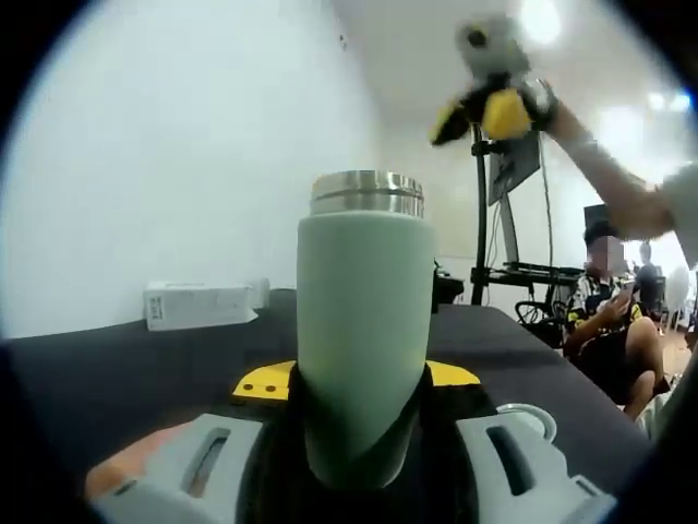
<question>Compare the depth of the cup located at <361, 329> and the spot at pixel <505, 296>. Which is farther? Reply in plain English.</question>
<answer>Of the cup located at <361, 329> and the spot at pixel <505, 296>, the one farther from the camera is the spot at pixel <505, 296>.</answer>
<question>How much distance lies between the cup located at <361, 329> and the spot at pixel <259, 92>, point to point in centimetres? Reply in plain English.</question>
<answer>The direct distance between the cup located at <361, 329> and the spot at pixel <259, 92> works out to 75.7cm.</answer>
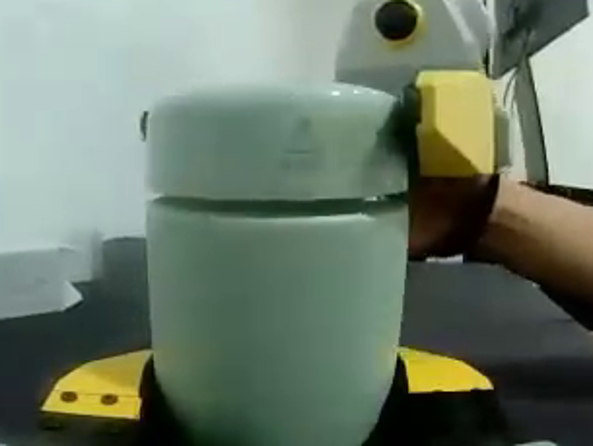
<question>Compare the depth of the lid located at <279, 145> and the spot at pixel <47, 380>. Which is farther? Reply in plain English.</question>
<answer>Of the lid located at <279, 145> and the spot at pixel <47, 380>, the one farther from the camera is the spot at pixel <47, 380>.</answer>
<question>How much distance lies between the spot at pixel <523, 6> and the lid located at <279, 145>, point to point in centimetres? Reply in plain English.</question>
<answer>The direct distance between the spot at pixel <523, 6> and the lid located at <279, 145> works out to 91.7cm.</answer>
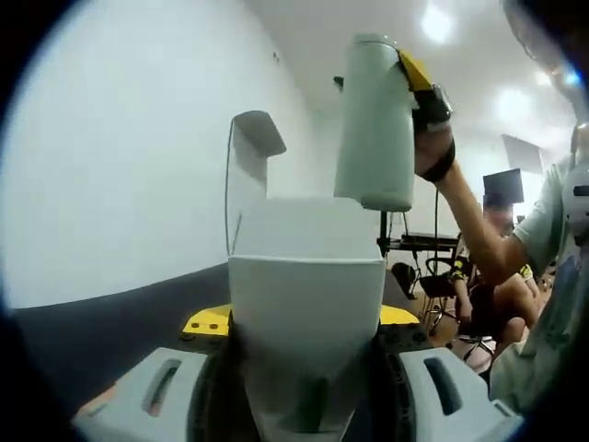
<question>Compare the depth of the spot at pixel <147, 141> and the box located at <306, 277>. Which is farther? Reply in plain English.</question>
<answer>Of the spot at pixel <147, 141> and the box located at <306, 277>, the one farther from the camera is the spot at pixel <147, 141>.</answer>
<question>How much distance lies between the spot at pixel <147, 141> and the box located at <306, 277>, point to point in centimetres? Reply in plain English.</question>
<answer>The direct distance between the spot at pixel <147, 141> and the box located at <306, 277> works out to 62.1cm.</answer>
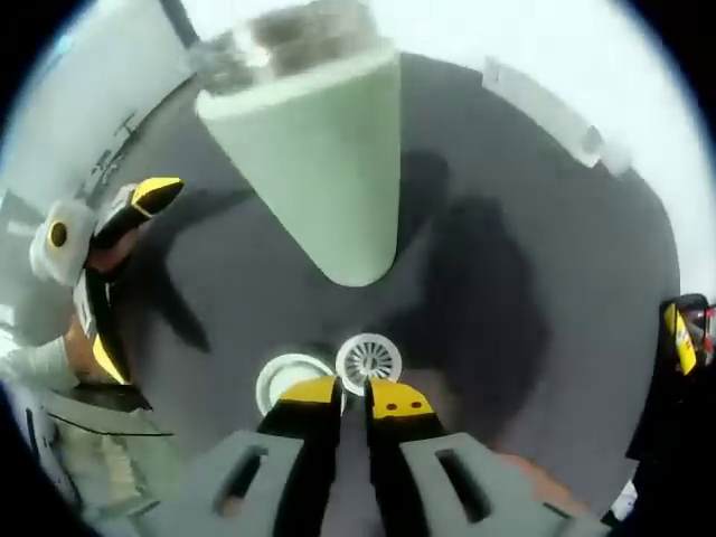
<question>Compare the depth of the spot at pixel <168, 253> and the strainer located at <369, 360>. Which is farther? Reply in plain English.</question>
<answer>Of the spot at pixel <168, 253> and the strainer located at <369, 360>, the one farther from the camera is the spot at pixel <168, 253>.</answer>
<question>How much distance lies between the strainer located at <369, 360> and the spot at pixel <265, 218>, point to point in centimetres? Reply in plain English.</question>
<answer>The direct distance between the strainer located at <369, 360> and the spot at pixel <265, 218> works out to 15.2cm.</answer>
